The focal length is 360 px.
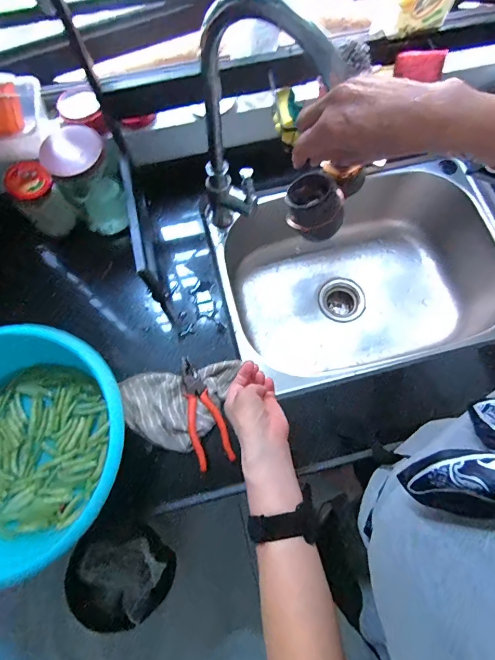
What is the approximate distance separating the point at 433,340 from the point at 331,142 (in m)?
0.64

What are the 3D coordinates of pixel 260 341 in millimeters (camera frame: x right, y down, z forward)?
(30, 25, 816)

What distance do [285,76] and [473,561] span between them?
0.61 metres

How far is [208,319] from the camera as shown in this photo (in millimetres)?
645

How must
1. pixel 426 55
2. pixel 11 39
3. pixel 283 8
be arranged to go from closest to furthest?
pixel 283 8 → pixel 426 55 → pixel 11 39

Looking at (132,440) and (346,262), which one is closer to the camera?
(132,440)

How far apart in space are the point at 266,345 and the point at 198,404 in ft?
0.93

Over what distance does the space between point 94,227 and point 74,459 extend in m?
0.41

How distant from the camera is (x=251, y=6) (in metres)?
0.33

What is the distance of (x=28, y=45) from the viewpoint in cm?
57.7

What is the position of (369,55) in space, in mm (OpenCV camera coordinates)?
(173, -390, 510)

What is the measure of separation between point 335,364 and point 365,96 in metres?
0.60

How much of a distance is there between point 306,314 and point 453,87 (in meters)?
0.60

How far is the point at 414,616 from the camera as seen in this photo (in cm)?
19.7

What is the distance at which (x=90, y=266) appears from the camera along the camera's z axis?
0.70m

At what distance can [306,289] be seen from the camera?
87.6cm

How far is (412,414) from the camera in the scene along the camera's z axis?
585 millimetres

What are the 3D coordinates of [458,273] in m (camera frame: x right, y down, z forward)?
(0.502, -0.135, 0.852)

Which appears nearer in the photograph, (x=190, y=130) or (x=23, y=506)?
(x=23, y=506)

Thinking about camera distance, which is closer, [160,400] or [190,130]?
[160,400]

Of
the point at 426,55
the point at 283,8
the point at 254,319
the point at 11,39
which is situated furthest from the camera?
the point at 254,319

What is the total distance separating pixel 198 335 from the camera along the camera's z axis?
2.097 feet

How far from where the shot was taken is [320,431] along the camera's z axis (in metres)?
0.57
